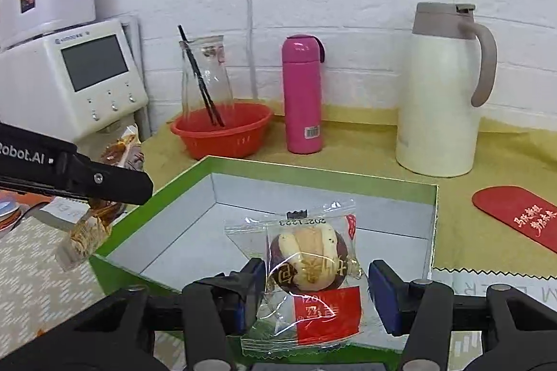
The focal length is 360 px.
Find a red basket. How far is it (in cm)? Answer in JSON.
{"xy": [236, 142], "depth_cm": 57.1}
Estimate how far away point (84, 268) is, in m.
0.337
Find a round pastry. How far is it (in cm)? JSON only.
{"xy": [311, 254], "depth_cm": 13.2}
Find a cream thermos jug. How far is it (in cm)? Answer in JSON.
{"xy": [452, 62], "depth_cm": 46.0}
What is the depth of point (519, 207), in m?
0.426
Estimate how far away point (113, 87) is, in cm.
65.5
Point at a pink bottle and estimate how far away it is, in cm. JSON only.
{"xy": [303, 53], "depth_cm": 55.0}
